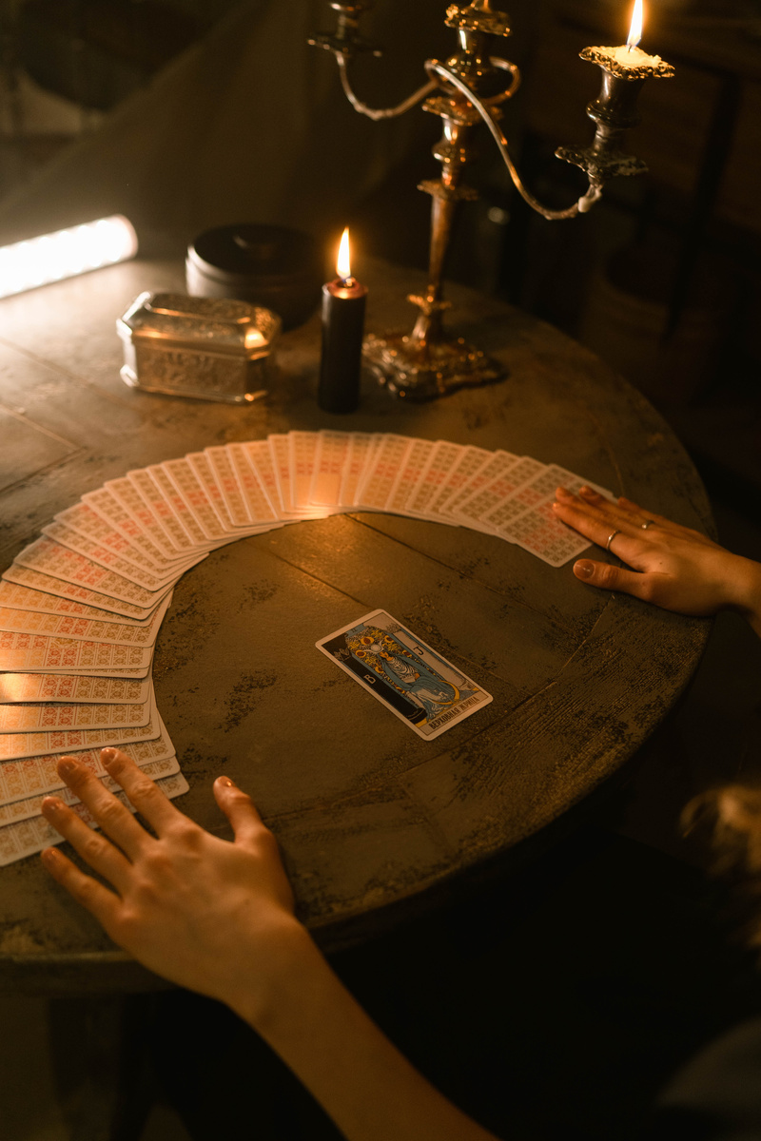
How far does the tarot card near <404, 674> lie from the point of view of this shot (centimetres)? Just the number.
Answer: 66.4
How far does the round dark container near <258, 268> lie from the point of view of this shot (centimetres)? Just the number.
Answer: 90.7
How far does the embossed lid of box near <198, 346> lie from the point of view of this shot (centimetres)? Just the number.
Answer: 83.1
How far does the lit candle near <342, 337> lie from the point of view of this shot (centimetres)? Just the number.
Answer: 81.1
How far does the dark lid near <253, 252> lie from the point of view of this shot (centimetres)? Just the number.
Answer: 90.9
How far does pixel <425, 845> lie from the point of view of this shot (centimetres)? Just the number.
Answer: 58.8
